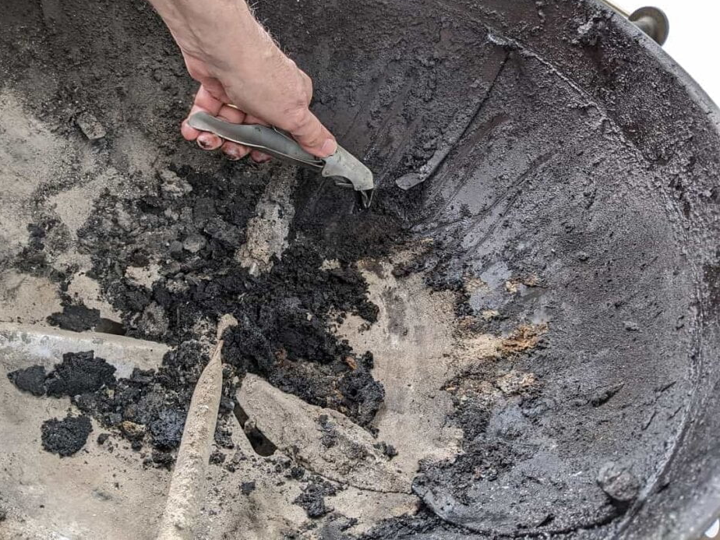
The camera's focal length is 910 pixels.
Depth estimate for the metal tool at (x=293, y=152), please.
73 centimetres

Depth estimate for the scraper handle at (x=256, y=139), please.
72 centimetres

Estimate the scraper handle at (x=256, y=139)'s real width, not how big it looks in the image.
2 centimetres

